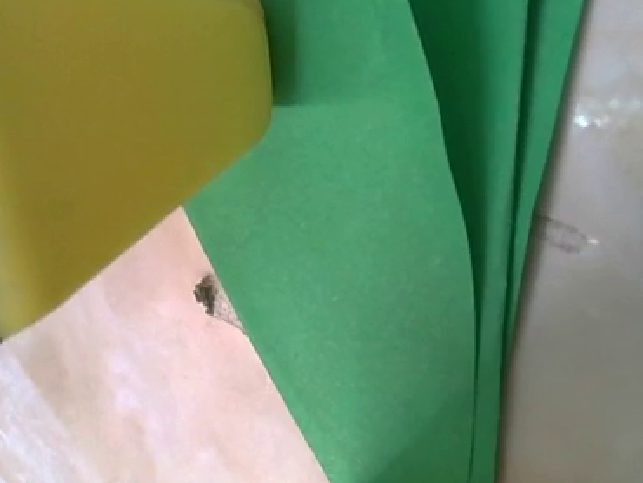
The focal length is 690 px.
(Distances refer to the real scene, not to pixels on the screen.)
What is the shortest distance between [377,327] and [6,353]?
0.462ft

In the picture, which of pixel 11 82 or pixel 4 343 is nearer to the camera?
pixel 11 82

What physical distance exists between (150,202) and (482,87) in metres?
0.03

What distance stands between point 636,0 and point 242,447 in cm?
8.5

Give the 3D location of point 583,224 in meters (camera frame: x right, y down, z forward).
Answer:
(0.024, -0.002, 0.062)

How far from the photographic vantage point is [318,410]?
9.1cm

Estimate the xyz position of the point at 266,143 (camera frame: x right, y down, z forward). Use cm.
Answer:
(-0.7, -1.2, 8.7)

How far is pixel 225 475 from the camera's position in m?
0.11

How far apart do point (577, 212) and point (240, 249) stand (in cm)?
4.8

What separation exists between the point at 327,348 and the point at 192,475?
5.2 cm

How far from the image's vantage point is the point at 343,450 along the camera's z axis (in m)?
0.09

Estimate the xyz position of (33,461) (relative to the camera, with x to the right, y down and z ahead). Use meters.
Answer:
(-0.079, 0.060, 0.187)

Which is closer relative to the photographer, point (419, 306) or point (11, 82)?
point (11, 82)

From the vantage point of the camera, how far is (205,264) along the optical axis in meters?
0.11

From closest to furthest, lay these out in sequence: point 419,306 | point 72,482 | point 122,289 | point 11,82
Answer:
point 11,82
point 419,306
point 122,289
point 72,482

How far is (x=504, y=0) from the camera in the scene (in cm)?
6.1

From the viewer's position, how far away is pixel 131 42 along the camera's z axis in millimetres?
62

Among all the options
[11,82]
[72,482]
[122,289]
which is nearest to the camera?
[11,82]

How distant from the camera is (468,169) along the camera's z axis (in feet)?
0.22

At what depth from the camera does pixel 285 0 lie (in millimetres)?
80

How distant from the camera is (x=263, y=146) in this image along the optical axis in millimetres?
88

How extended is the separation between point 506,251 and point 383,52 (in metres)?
0.02

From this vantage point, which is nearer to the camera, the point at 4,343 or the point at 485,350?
the point at 485,350
